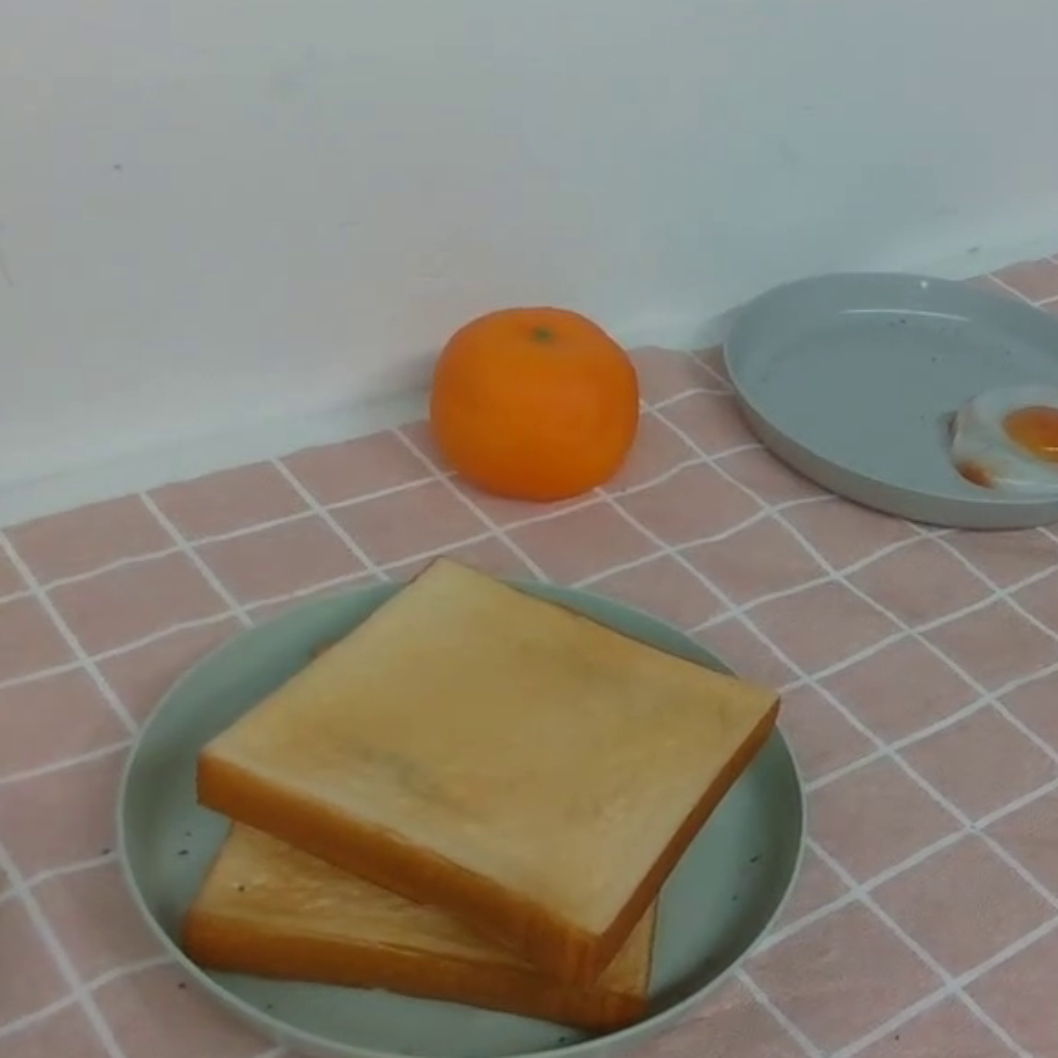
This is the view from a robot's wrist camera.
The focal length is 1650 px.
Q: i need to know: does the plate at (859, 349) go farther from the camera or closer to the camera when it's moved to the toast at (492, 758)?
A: closer
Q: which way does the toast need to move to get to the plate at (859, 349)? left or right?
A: right
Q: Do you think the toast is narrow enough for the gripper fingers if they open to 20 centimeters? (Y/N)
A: Y
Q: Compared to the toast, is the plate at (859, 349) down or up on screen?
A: up
